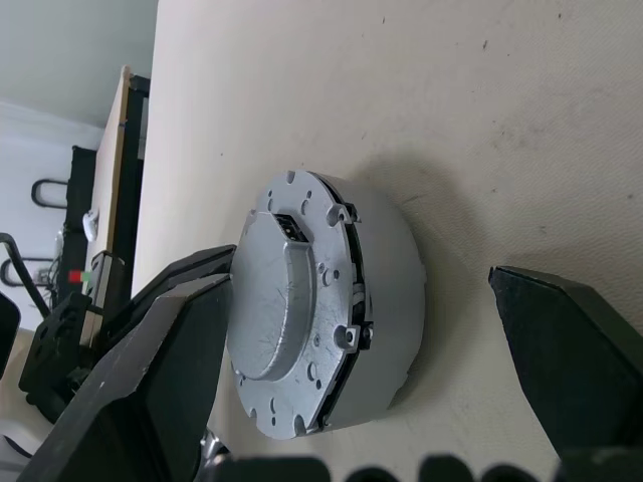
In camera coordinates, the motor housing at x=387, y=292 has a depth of 102 mm.
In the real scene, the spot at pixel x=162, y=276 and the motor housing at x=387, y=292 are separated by 125 mm, point to point.
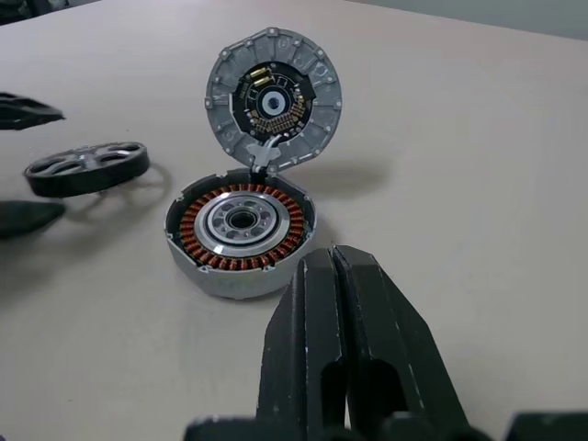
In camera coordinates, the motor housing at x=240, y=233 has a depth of 216 mm.
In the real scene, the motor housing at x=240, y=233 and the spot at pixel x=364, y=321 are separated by 155 mm, point to point.
